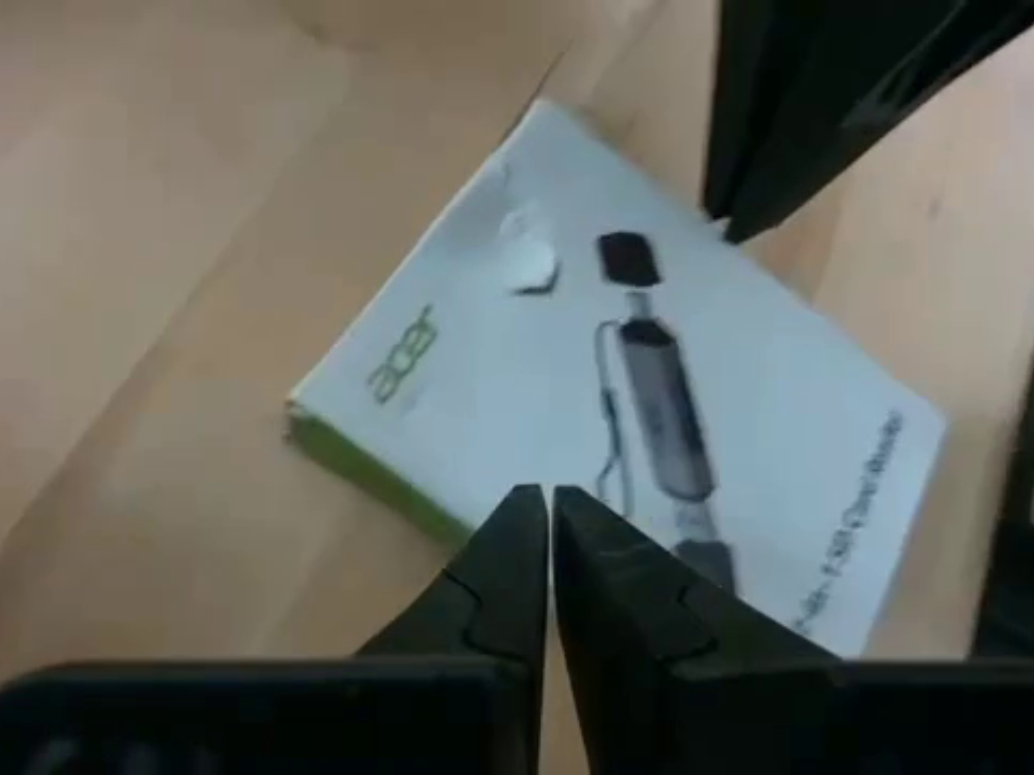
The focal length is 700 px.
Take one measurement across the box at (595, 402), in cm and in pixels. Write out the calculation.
Actual size: about 13.0 cm
Opposite edges: (406, 259), (877, 615)
Size in the image = sqrt((877 - 406)^2 + (615 - 259)^2) = 590 px
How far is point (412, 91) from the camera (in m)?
0.155
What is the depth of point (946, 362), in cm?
18.0
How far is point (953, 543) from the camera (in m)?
0.167
